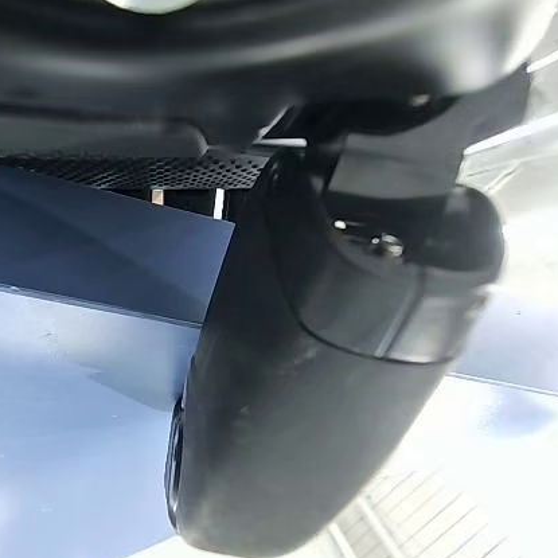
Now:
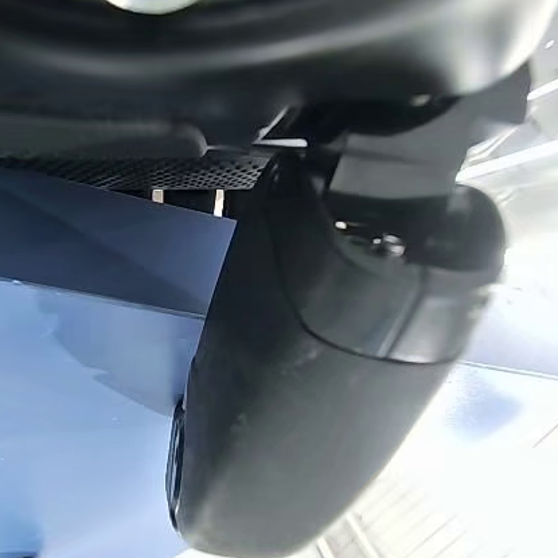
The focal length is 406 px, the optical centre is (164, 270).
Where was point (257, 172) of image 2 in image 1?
on the gripper
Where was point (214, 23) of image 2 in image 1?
on the gripper
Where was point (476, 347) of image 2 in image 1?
hidden
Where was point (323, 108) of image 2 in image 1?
on the gripper
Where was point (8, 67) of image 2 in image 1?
on the gripper
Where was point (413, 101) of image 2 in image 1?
on the gripper
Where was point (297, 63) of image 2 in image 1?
on the gripper
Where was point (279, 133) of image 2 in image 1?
on the gripper
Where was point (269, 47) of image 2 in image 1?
on the gripper
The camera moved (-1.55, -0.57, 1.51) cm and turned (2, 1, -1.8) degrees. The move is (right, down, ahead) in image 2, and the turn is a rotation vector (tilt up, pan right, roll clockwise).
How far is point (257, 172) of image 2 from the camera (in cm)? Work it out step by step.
Match in image 1: it moves with the camera, so can't triangulate
Depth by eye ≈ 8.6 cm
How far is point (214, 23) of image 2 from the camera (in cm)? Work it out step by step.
Match in image 1: it moves with the camera, so can't triangulate
Depth by eye ≈ 4.7 cm
